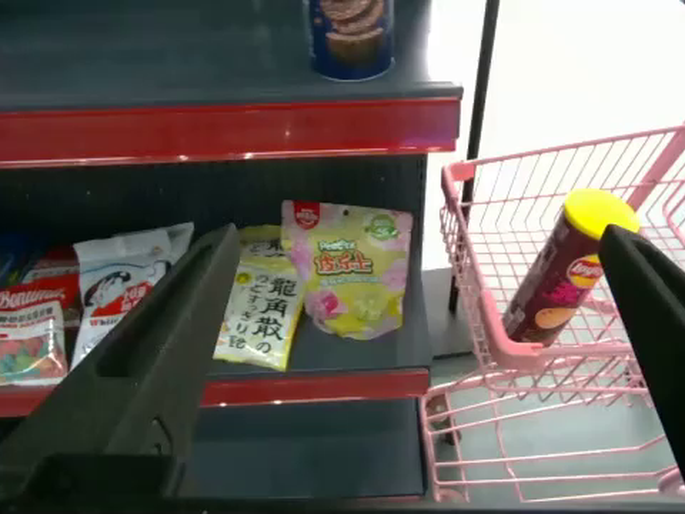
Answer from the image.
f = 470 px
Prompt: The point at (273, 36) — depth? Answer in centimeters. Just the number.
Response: 44

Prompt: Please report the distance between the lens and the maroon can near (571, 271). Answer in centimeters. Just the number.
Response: 44

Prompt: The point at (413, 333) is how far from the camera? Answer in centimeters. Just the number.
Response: 69

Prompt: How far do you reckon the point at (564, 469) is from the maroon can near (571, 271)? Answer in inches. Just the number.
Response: 30

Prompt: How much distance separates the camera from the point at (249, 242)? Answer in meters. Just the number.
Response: 0.81

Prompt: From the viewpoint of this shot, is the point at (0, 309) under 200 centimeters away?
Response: yes

